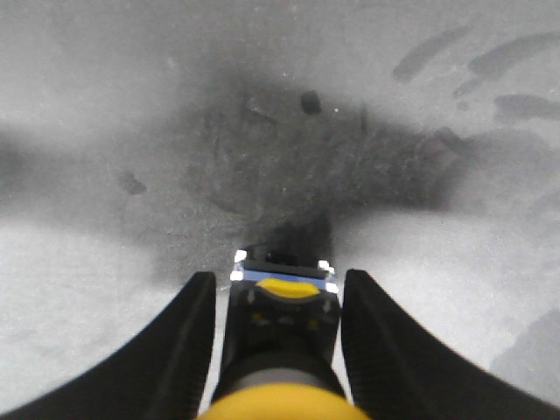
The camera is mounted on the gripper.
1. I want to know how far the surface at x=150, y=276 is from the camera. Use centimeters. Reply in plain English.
14.3 centimeters from the camera.
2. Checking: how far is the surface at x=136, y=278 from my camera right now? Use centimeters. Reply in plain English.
The depth is 14.3 centimeters.
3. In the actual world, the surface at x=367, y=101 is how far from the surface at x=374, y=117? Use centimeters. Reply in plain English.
~0.5 centimeters
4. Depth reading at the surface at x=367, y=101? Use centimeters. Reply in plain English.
The surface at x=367, y=101 sits about 13.4 centimeters away.
